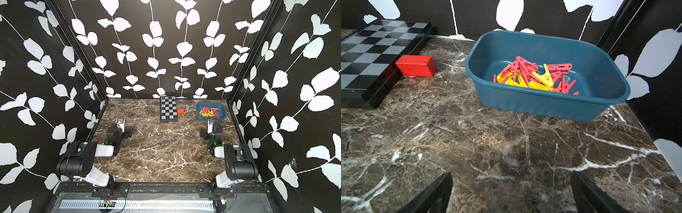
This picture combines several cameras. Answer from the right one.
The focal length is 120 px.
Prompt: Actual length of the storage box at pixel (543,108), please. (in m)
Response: 0.244

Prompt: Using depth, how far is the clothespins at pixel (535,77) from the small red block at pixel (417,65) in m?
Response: 0.237

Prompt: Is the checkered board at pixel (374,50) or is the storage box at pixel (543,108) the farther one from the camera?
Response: checkered board

